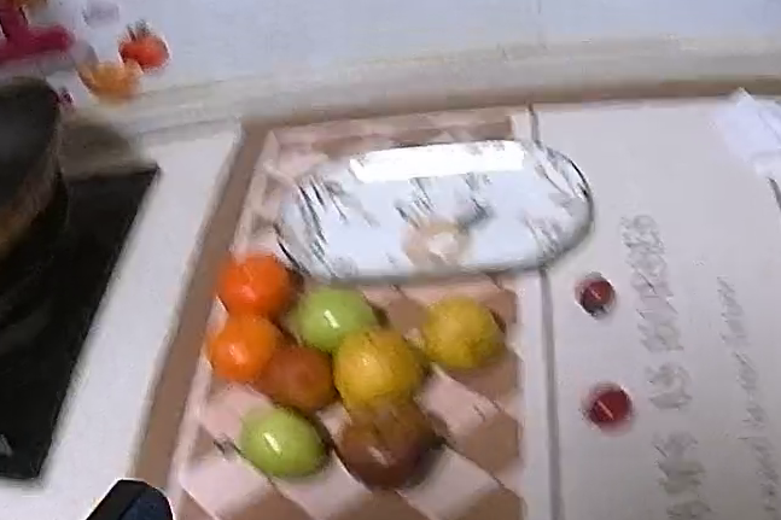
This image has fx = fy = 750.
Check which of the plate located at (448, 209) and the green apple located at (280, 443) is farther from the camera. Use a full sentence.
Checking the plate located at (448, 209) against the green apple located at (280, 443), the farther from the camera turns out to be the plate.
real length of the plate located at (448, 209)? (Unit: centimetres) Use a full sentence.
From one end to the other, the plate located at (448, 209) is roughly 28.1 centimetres.
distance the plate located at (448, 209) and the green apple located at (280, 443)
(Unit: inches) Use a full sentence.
The Euclidean distance from the plate located at (448, 209) to the green apple located at (280, 443) measures 10.8 inches.
